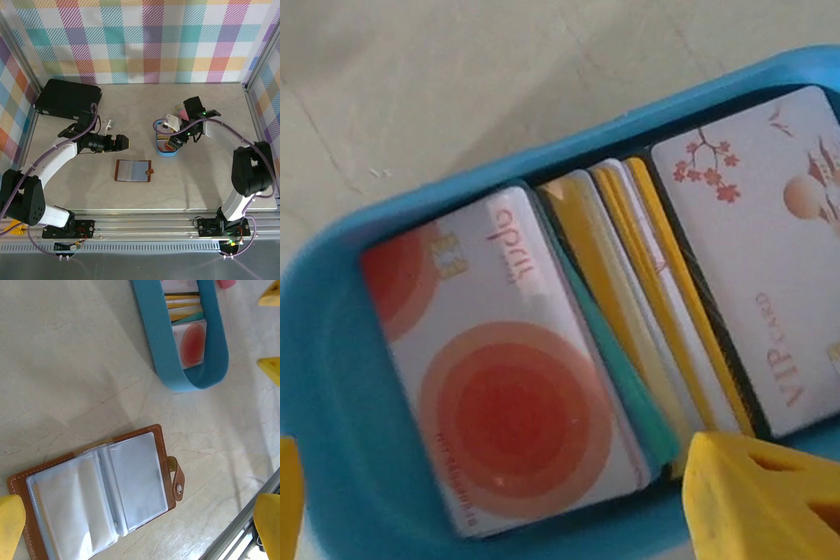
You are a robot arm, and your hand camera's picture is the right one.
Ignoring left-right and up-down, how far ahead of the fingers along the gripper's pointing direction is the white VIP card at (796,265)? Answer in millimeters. 84 mm or so.
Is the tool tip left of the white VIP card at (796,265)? yes
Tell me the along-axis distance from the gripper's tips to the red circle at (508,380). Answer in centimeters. Approx. 6.8 cm.
